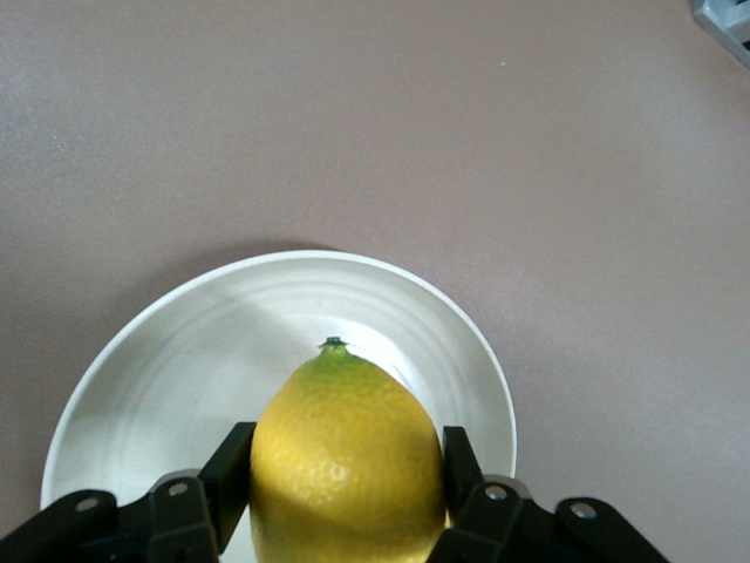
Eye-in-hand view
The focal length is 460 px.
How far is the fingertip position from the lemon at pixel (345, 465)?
approx. 4.6 cm

